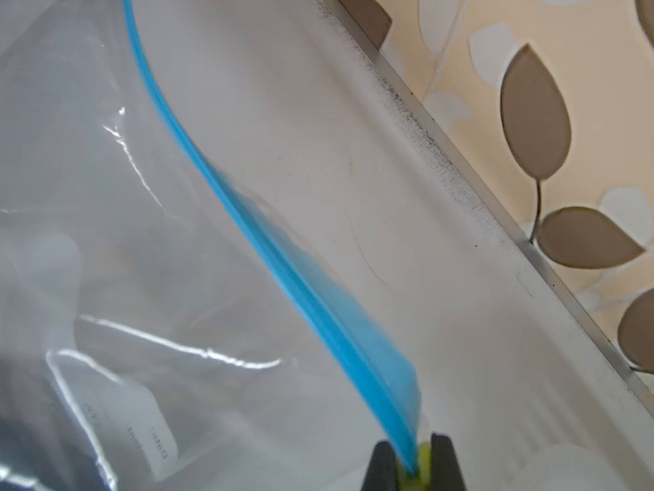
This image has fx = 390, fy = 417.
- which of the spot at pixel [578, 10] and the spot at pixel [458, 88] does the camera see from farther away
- The spot at pixel [458, 88].
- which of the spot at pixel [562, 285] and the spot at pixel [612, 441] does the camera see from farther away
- The spot at pixel [562, 285].
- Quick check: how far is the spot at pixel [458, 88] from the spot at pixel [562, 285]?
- 226 mm.
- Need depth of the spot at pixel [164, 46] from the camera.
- 389 mm.
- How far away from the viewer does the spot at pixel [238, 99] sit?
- 380 mm.
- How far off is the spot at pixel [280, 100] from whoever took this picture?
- 390 mm.
